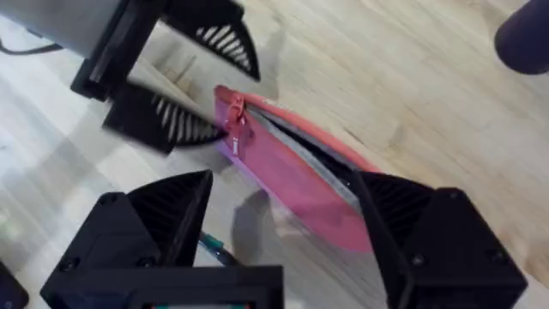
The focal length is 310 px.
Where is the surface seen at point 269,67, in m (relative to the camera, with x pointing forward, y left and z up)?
(0.384, 0.010, 0.101)

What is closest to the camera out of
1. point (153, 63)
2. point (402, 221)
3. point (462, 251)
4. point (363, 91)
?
point (462, 251)

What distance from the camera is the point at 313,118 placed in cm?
36.7

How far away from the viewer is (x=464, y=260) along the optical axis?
4.22 inches

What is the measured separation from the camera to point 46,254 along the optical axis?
36.4 cm

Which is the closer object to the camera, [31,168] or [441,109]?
[441,109]

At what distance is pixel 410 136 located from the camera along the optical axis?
35.4 cm

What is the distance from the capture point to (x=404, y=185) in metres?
0.16

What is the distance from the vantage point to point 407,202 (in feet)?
0.47

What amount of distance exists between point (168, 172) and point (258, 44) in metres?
0.19

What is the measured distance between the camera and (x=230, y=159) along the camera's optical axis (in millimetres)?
360

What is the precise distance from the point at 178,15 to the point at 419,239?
8.79 inches

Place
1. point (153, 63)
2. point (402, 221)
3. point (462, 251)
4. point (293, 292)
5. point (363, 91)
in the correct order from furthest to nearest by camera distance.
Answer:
point (153, 63), point (363, 91), point (293, 292), point (402, 221), point (462, 251)

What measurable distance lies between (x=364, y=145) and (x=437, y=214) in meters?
0.23

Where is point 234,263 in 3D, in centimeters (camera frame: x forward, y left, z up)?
(34.0, 4.7, -12.4)

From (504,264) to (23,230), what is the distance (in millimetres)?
466

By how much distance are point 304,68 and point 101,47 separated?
0.762 feet

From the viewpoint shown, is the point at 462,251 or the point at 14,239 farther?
the point at 14,239

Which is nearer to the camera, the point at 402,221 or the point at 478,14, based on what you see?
the point at 402,221

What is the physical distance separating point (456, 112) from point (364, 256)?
0.628ft

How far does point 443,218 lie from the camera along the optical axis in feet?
0.41

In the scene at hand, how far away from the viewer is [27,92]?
15.97 inches

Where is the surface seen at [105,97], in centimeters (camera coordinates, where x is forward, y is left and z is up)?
(21.4, 11.8, 3.6)
